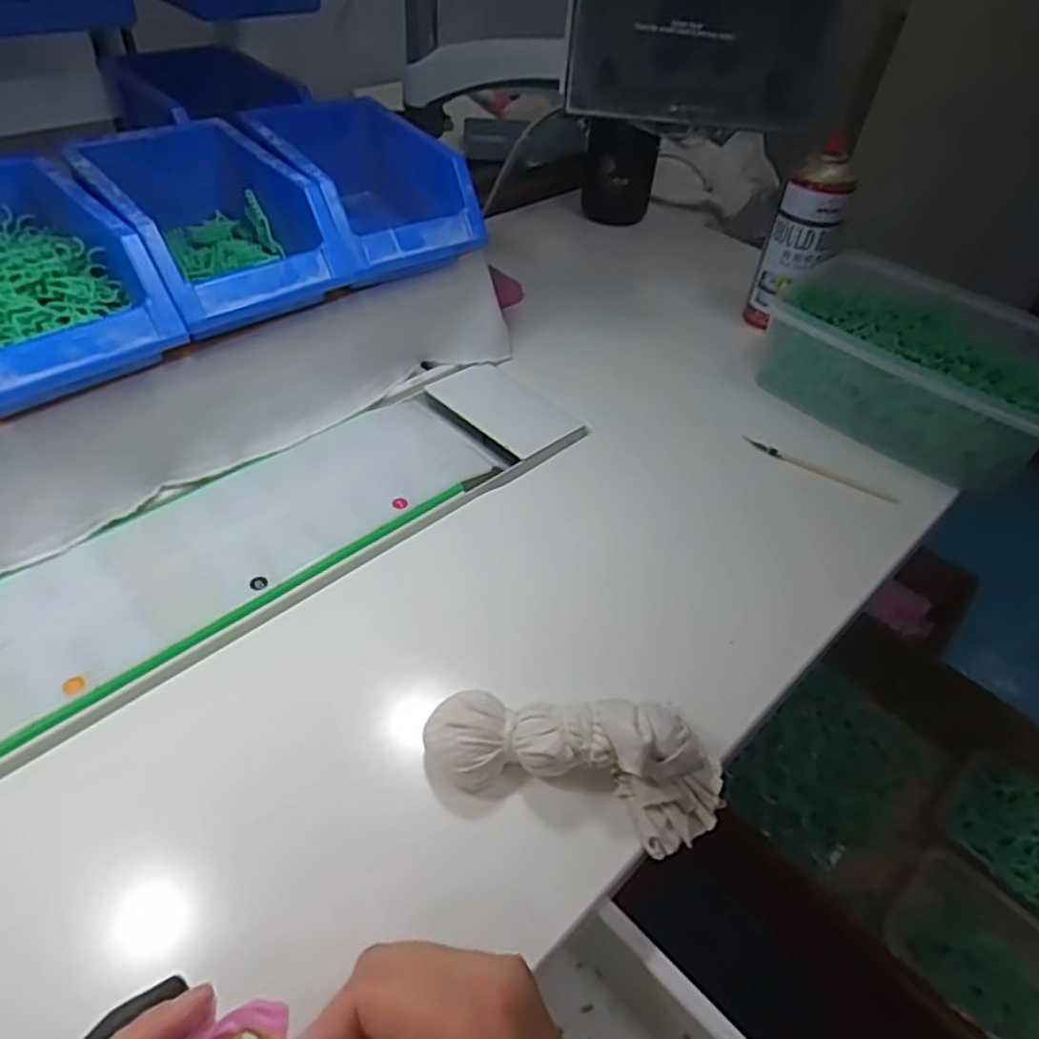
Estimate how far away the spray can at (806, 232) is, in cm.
70.4
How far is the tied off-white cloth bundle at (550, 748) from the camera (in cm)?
38.5
